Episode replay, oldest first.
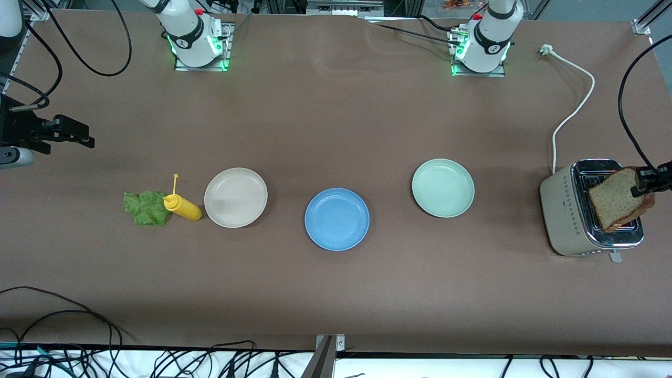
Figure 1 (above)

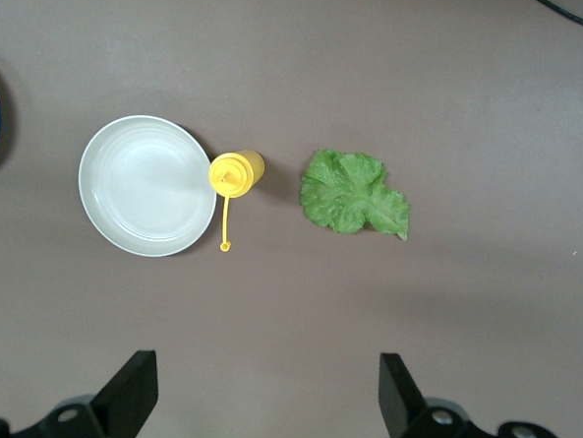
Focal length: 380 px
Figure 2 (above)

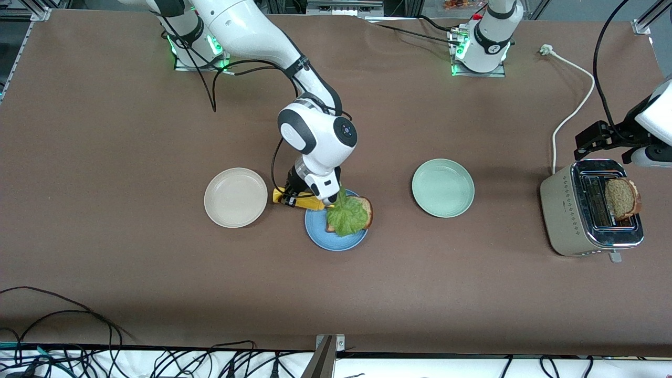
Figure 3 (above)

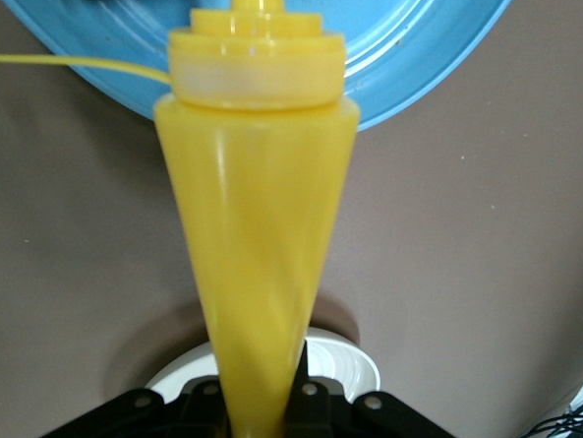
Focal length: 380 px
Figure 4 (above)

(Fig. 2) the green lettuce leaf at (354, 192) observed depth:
52.5 cm.
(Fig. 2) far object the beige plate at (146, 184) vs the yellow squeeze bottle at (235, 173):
The beige plate.
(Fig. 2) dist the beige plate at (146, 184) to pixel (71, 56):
20.1 cm.
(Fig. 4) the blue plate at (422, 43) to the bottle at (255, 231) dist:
13.5 cm.
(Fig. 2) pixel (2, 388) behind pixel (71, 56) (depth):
12.4 cm.
